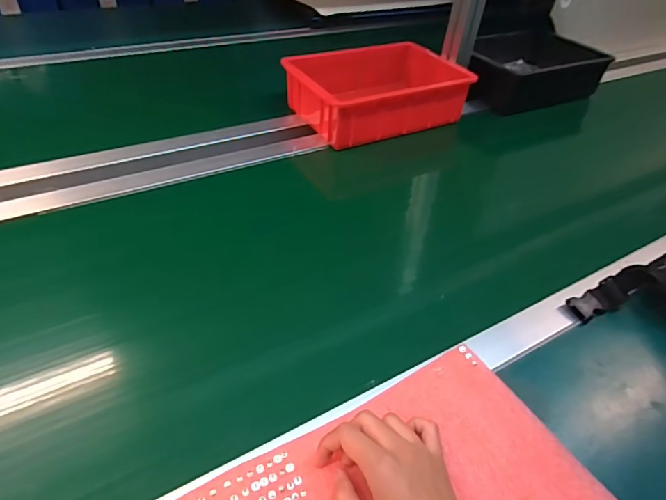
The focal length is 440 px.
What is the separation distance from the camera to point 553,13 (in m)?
1.01

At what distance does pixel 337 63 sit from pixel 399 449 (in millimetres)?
695

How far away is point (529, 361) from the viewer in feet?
1.44

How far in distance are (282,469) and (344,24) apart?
3.763 feet

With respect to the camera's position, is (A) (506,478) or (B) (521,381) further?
(B) (521,381)

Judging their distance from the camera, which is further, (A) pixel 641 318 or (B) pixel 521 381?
(A) pixel 641 318

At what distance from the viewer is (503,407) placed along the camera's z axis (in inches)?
15.15

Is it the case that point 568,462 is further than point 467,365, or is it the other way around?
point 467,365

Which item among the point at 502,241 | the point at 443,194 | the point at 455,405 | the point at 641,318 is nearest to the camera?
the point at 455,405

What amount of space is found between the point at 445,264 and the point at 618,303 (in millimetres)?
935

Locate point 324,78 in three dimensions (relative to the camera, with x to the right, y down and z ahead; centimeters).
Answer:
(-1.6, -31.6, 80.8)

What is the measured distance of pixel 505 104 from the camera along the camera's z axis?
86.3 centimetres

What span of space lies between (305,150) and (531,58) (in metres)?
0.68

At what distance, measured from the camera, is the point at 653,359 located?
1.470 feet

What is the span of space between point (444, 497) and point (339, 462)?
81mm

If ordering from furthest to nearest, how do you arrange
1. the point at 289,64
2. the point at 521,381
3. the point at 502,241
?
the point at 502,241
the point at 289,64
the point at 521,381

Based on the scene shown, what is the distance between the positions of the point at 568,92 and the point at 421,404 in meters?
0.93

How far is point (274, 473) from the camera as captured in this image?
13.15 inches

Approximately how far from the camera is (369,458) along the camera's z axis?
0.985 feet

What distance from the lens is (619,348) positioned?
0.46 m

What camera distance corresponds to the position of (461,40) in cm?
80.2

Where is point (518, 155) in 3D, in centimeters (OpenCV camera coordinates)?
(67.9, -34.5, 160.6)

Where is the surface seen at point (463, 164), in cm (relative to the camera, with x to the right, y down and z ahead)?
(38.1, -24.8, 127.8)
